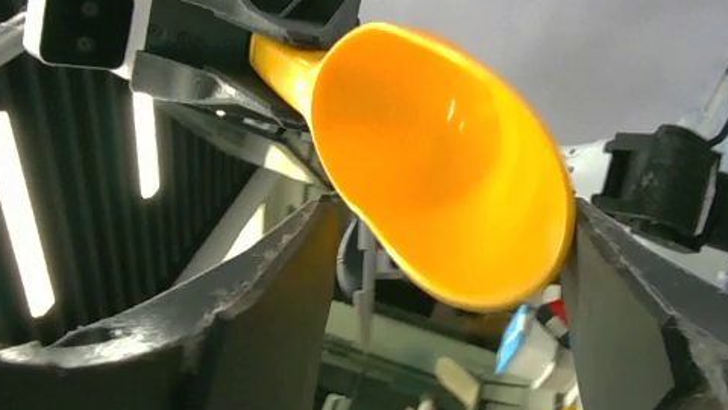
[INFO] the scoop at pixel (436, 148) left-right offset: 3mm left
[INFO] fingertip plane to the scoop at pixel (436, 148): 28mm
